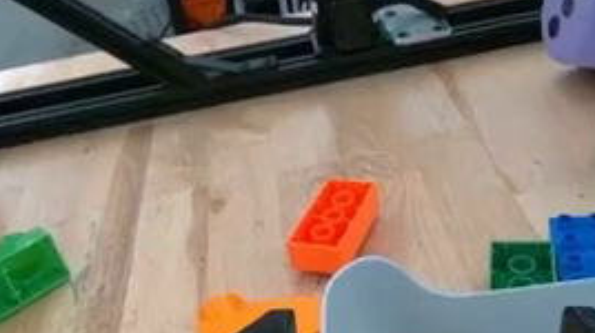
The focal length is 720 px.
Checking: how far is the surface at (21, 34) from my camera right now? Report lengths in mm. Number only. 3372
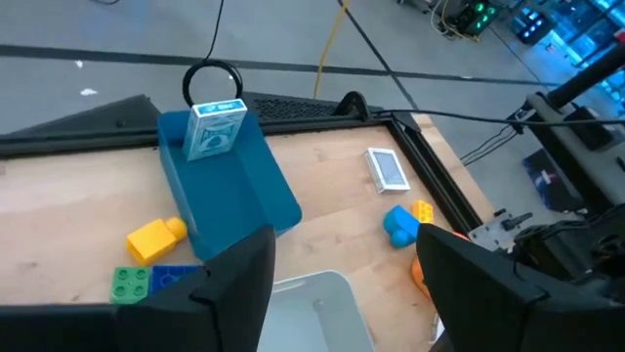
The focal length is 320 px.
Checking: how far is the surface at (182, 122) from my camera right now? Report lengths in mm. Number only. 401
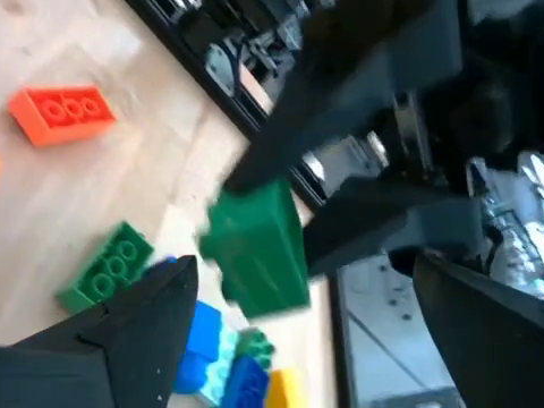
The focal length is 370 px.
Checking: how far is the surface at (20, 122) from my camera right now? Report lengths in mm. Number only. 234
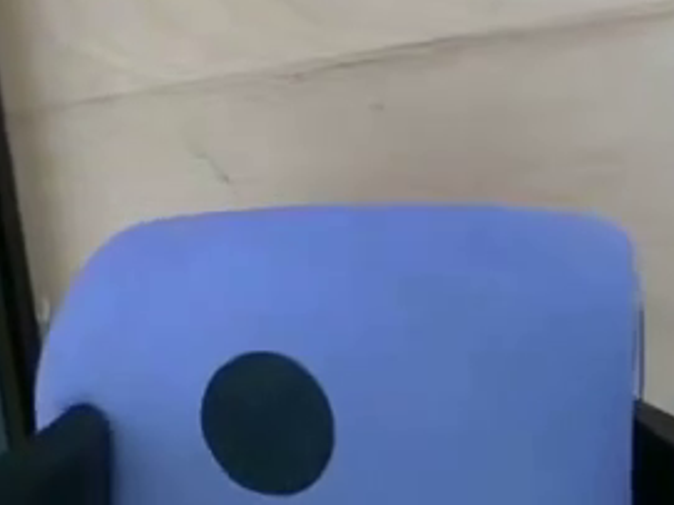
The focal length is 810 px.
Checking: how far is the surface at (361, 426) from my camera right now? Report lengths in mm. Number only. 91
